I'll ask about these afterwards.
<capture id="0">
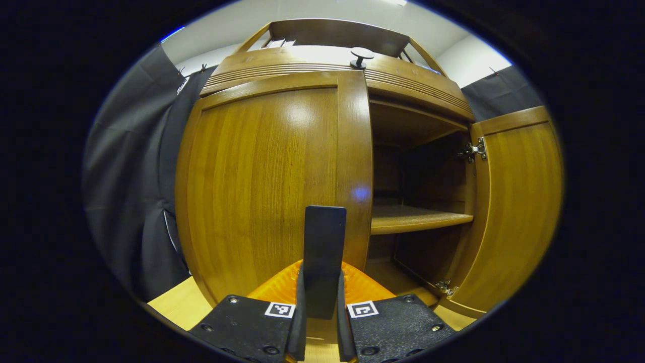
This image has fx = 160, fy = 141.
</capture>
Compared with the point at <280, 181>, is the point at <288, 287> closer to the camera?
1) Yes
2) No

1)

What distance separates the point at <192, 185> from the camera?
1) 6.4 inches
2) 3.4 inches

1)

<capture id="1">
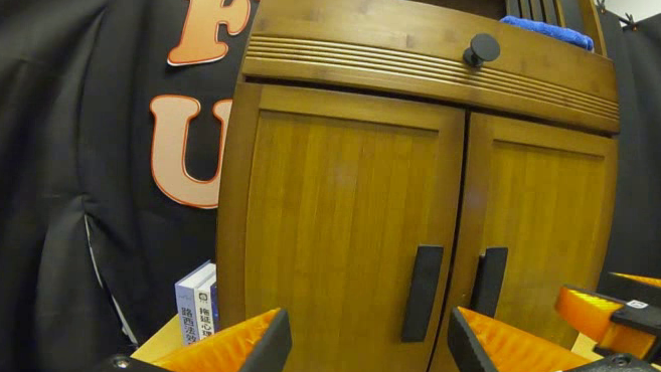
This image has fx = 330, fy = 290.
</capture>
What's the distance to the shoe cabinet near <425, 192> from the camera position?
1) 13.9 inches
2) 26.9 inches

1)

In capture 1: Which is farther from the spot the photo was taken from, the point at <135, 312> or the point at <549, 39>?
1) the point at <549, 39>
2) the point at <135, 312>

2)

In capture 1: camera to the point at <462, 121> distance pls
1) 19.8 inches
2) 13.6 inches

2)

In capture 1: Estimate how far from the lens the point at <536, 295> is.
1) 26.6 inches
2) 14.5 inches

2)

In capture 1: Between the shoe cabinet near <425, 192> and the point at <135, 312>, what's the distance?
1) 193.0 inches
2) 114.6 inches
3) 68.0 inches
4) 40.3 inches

4)

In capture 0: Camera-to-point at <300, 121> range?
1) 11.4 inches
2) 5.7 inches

2)

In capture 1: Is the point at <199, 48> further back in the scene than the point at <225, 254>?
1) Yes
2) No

1)

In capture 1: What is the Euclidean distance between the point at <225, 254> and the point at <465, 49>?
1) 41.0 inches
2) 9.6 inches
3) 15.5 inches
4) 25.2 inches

3)

